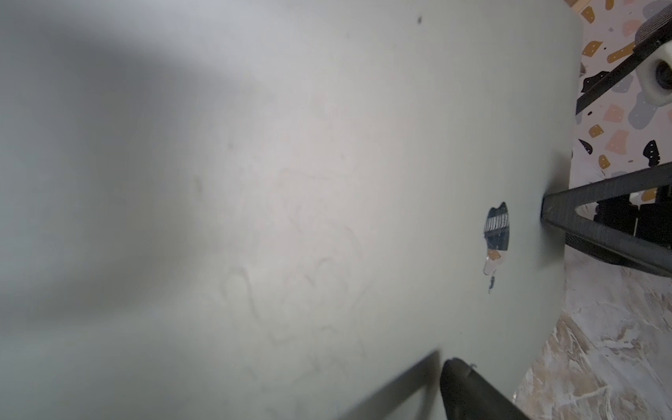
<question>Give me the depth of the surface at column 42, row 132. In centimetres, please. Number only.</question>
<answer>3.8</answer>
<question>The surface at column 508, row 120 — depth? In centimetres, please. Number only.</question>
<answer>12.5</answer>
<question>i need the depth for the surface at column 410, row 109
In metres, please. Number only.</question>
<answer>0.078</answer>
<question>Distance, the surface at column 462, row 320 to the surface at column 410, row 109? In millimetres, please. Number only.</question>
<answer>84</answer>
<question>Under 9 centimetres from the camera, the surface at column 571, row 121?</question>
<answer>no</answer>
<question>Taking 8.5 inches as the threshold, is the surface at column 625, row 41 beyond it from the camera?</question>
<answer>yes</answer>
